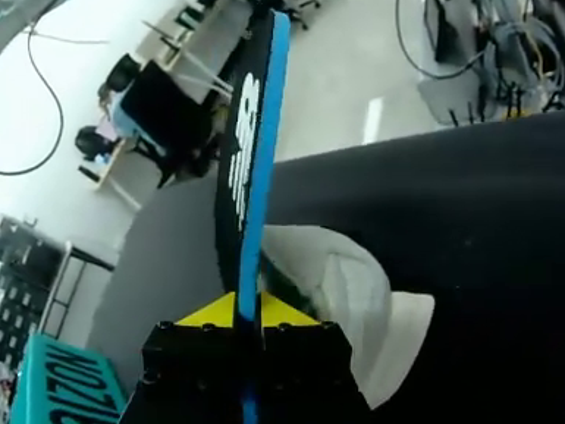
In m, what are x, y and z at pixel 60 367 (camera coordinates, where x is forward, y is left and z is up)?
(0.345, 0.329, -0.256)

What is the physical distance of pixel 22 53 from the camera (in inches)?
75.77

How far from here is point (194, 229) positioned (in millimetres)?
468

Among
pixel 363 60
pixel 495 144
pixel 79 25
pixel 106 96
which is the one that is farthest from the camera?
pixel 79 25

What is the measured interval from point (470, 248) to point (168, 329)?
178mm

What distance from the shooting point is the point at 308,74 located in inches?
83.40

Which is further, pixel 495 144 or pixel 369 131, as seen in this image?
pixel 369 131

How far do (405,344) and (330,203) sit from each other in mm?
153

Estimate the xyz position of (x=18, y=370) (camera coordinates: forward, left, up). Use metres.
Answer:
(1.660, 2.167, -1.474)

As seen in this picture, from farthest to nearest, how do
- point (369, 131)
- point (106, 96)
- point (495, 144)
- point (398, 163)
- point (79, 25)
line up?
point (79, 25), point (106, 96), point (369, 131), point (398, 163), point (495, 144)

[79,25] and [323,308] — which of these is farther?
[79,25]

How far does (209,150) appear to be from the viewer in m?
2.341

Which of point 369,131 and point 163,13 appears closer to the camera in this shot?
point 369,131

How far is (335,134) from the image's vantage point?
160.2cm

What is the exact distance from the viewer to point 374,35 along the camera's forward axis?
5.692 feet

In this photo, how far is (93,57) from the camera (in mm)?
2432

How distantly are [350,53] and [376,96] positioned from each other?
1.915 feet

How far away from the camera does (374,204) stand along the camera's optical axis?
0.247m

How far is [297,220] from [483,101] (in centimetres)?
84.1

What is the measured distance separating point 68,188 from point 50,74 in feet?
3.849

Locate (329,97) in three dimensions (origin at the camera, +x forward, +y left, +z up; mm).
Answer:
(1800, -300, 694)

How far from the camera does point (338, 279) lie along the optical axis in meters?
0.138

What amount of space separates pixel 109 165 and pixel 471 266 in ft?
8.092
